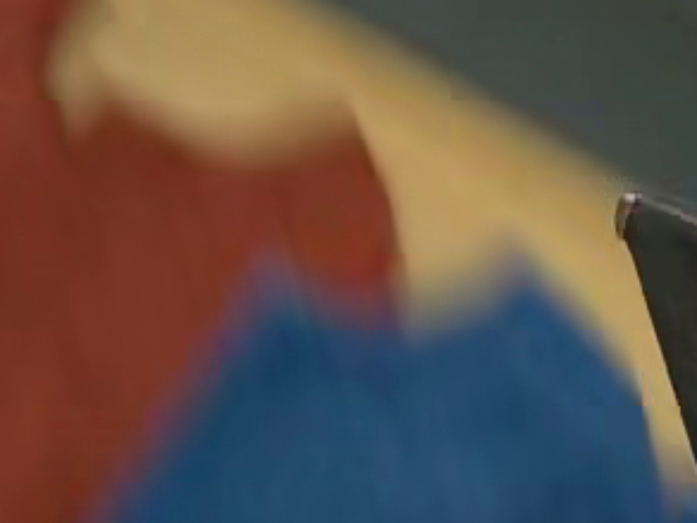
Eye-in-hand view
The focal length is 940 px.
Operator: Camera-to-point at (483, 404) range?
a: 0.202m
b: 0.319m
c: 0.081m
d: 0.128m
Robot: a
Operator: what's the real distance the point at (149, 433) to the point at (375, 271)
a: 0.028m
b: 0.132m
c: 0.061m
d: 0.285m
Robot: c
Operator: Compute the depth of the point at (149, 433) in camera coordinates.
a: 0.839m
b: 0.409m
c: 0.200m
Robot: c
Operator: What's the camera's distance to the point at (249, 180)?
a: 0.224m
b: 0.487m
Robot: a
Operator: does the point at (235, 466) sit further than 0.46m away from the lens
a: No
b: Yes
Robot: a
Operator: Depth estimate for the point at (688, 347), please.
a: 0.070m
b: 0.099m
Robot: b
Operator: What is the Euclidean distance between the point at (235, 466) and the point at (273, 354)?
a: 0.025m
b: 0.041m
Robot: a
